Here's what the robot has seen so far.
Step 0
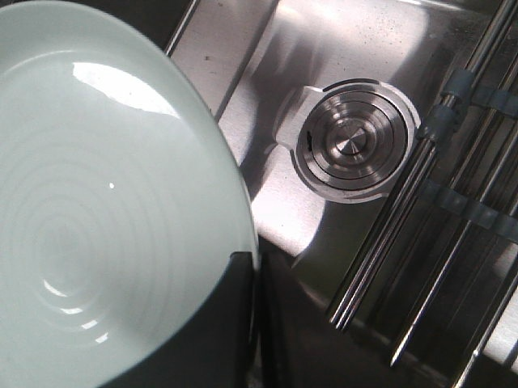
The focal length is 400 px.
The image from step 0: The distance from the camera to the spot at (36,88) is 15.6 centimetres.
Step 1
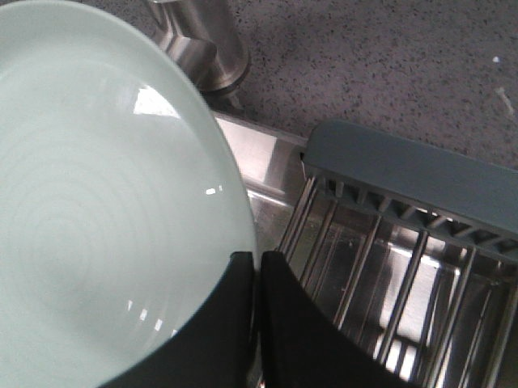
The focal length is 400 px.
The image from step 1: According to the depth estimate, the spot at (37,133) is 16.5 centimetres from the camera.
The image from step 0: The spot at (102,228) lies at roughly 15.4 centimetres from the camera.
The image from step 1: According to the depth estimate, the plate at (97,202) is 15.8 centimetres from the camera.
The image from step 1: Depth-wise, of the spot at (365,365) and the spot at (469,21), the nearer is the spot at (365,365).
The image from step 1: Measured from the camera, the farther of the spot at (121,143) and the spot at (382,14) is the spot at (382,14).
